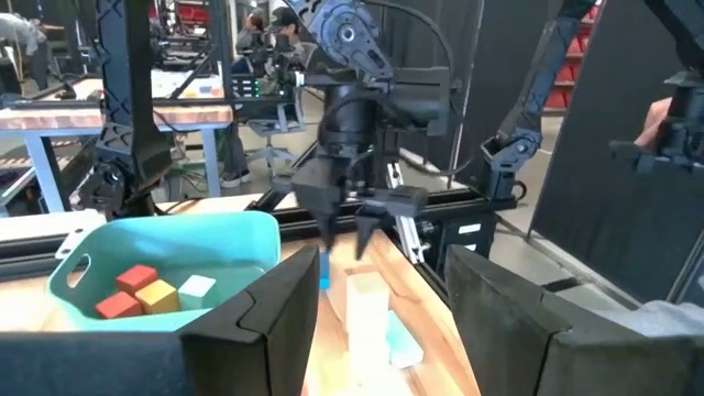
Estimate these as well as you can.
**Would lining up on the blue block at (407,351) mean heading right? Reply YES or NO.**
YES

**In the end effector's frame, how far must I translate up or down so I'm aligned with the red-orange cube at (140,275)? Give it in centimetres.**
Go 16.0 centimetres down.

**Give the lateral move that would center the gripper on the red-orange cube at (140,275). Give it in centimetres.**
For the red-orange cube at (140,275): 25.3 centimetres left.

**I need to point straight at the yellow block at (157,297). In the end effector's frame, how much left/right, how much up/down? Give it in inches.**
Go 8.5 inches left and 6.5 inches down.

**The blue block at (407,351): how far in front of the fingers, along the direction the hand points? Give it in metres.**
Around 0.181 metres forward.

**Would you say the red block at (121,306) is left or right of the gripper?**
I'm going with left.

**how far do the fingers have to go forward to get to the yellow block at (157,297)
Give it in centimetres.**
Something like 21.7 centimetres.

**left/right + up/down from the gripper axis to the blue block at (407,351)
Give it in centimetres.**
The gripper should go 4.1 centimetres right and 20.2 centimetres down.

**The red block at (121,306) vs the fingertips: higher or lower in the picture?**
In the picture, the red block at (121,306) appears lower than the fingertips.

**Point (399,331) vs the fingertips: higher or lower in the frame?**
In the frame, point (399,331) appears lower than the fingertips.

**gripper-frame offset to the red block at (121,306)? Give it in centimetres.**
The hand-frame displacement from the fingertips to the red block at (121,306) is 24.6 centimetres left, 16.6 centimetres down and 20.2 centimetres forward.

